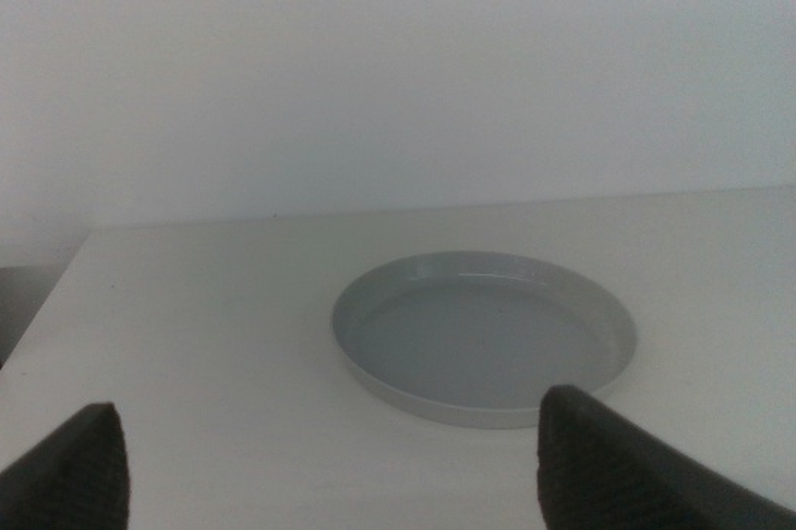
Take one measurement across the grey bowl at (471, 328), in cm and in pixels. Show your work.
Real span ~ 18.2 cm
Edges: (338, 339), (634, 339)
Apparent span = 634 - 338 = 296 px
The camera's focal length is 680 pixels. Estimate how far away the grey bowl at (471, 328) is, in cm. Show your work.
Distance from the camera = focal length * real span / apparent span = 680 * 18.2 / 296 = 41.8 cm
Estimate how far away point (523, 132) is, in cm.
61.0
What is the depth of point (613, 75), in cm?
58.4
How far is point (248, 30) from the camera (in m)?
0.568
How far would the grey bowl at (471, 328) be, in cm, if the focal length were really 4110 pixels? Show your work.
Distance from the camera = focal length * real span / apparent span = 4110 * 18.2 / 296 = 252.7 cm
